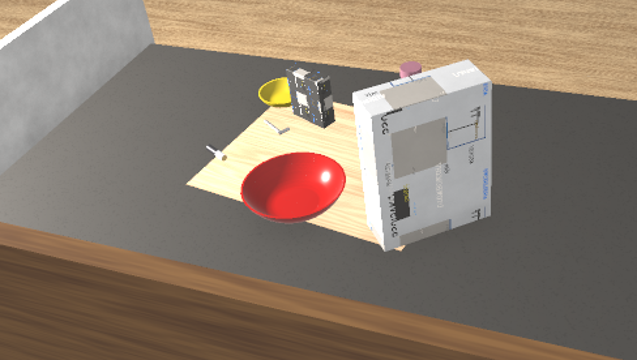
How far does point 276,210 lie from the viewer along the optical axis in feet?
3.747

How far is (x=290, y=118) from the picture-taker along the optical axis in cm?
133.3

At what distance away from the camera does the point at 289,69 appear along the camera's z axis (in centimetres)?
128.3

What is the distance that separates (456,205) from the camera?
3.437ft

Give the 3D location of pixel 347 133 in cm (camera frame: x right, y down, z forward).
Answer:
(4.7, -7.4, 127.7)

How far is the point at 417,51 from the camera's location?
9.411ft

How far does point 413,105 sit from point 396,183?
110 mm

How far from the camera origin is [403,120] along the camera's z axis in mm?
940

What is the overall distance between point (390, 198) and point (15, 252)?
519 millimetres

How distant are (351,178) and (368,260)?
6.99 inches

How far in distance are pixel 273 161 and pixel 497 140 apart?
34.3 cm

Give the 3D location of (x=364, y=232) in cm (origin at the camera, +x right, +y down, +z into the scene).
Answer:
(6.3, 7.1, 108.7)

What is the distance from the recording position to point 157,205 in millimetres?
1193

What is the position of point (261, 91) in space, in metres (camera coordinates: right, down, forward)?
(-0.096, -0.150, 1.373)

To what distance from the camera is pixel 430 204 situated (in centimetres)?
103.0

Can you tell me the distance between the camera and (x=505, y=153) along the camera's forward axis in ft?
3.892
